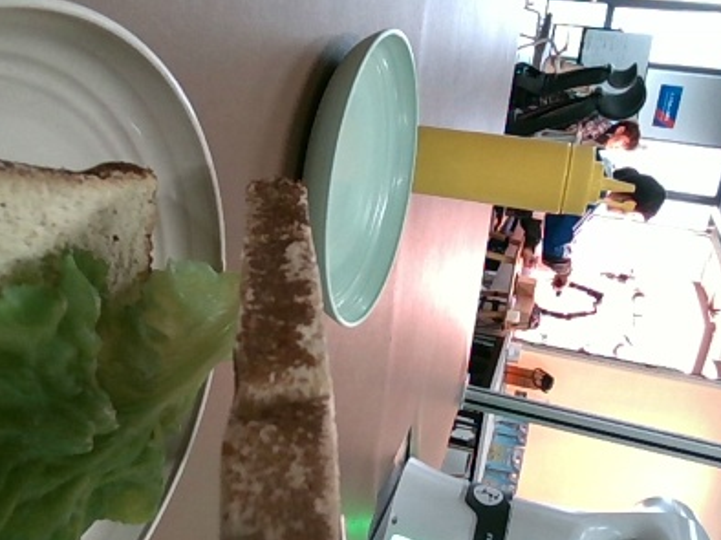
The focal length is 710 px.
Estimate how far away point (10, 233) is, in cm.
18.4
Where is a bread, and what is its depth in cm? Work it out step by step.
Location: (282, 487)
Opposite edges: (224, 447), (335, 447)
Size in the image = 335 - 224 = 111 px
Physical size ≈ 2.1 cm
Depth = focal length * physical size / size in the image = 710 * 2.1 / 111 = 13.4 cm
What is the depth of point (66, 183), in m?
0.202
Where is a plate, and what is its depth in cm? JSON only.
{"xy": [363, 145], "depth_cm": 51.0}
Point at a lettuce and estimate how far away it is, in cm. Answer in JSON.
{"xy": [41, 407], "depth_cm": 18.4}
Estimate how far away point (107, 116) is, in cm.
22.3
